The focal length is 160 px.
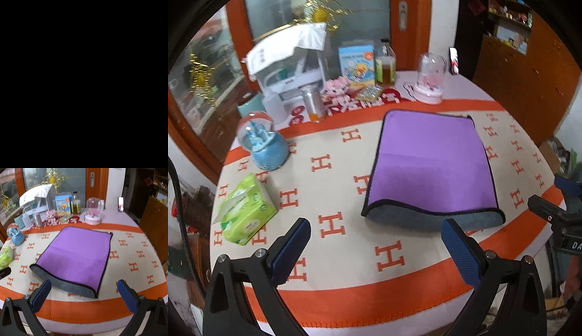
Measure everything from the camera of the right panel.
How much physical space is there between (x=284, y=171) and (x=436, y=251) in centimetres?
37.6

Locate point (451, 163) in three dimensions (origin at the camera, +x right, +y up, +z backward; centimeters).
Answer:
(18.0, 2.8, -33.9)

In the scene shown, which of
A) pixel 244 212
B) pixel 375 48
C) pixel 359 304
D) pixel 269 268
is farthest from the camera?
pixel 375 48

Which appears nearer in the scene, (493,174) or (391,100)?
(493,174)

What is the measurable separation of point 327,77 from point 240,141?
1.373 ft

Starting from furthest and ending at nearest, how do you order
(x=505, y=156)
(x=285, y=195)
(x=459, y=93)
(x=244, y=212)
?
(x=459, y=93), (x=505, y=156), (x=285, y=195), (x=244, y=212)

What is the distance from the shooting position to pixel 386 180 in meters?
0.32

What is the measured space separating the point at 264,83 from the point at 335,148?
336mm

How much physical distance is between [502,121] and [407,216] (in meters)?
0.56

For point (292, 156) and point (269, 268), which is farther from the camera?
point (292, 156)

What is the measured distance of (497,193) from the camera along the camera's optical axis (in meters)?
0.29

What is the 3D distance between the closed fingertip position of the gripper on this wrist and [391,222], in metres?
0.14

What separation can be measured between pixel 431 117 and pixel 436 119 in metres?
0.02

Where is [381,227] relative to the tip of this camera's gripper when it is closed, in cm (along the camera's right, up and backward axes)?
(1.4, -5.8, -14.3)

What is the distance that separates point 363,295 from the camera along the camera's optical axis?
0.21 m

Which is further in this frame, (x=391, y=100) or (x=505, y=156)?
(x=391, y=100)

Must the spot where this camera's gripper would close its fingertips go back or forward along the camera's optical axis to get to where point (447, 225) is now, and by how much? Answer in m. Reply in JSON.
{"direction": "back", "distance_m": 0.027}

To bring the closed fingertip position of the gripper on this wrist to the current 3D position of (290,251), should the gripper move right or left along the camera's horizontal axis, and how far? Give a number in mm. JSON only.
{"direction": "left", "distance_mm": 50}

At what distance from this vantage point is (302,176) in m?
0.34

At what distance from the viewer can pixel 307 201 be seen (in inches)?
11.97

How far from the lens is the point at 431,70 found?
0.40 m

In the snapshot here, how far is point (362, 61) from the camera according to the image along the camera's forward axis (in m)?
0.47

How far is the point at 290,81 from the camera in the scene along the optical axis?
436 mm

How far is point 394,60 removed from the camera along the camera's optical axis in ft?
1.52

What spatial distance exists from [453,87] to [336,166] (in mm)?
615

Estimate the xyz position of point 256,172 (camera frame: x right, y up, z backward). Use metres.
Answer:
(-0.321, 0.009, -0.352)

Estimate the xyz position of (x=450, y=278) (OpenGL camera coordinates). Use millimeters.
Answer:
(134, -182, -211)
